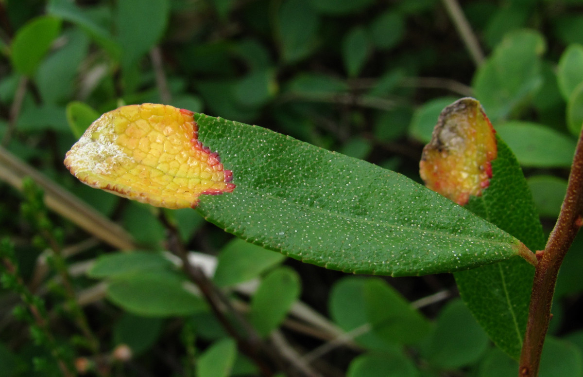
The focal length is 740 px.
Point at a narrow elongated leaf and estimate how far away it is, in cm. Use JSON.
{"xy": [294, 195], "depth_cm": 5.5}
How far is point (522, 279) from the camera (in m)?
0.06
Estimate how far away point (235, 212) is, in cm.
5.4
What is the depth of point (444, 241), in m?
0.05
